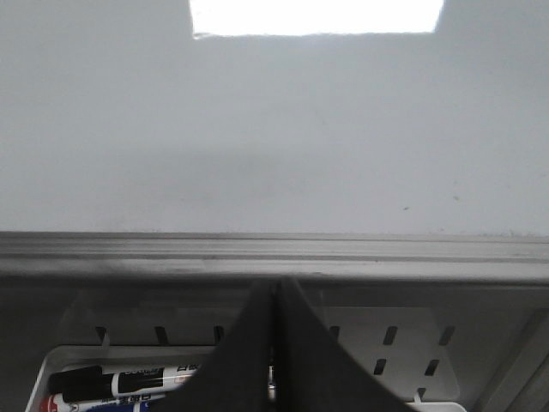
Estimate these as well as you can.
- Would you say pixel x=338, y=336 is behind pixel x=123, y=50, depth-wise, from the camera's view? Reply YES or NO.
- YES
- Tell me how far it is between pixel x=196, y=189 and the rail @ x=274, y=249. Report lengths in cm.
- 4.6 centimeters
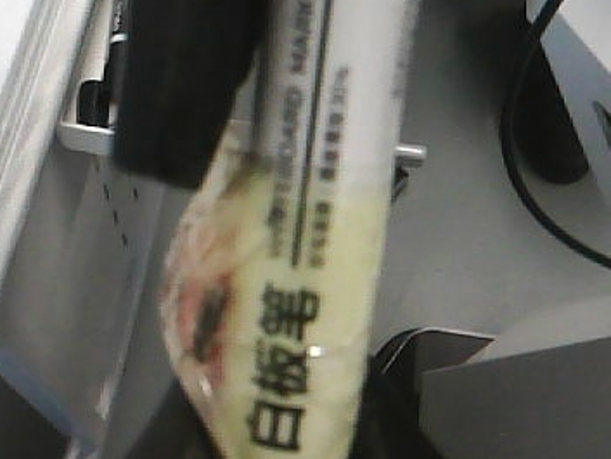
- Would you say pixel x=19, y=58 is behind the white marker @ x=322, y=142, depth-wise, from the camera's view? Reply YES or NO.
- YES
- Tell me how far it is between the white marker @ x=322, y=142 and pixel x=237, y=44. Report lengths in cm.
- 1.2 centimeters
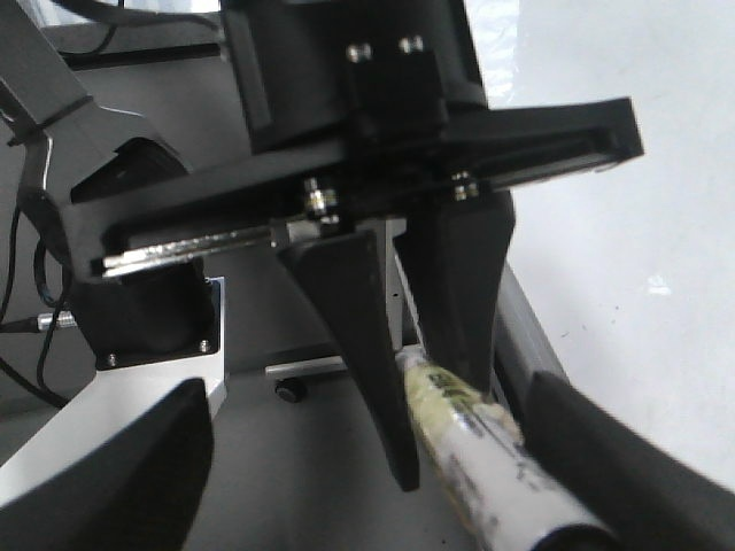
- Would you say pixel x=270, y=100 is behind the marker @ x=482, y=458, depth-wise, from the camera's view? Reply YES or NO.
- YES
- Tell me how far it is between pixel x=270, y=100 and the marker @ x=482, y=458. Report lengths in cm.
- 9.1 centimeters
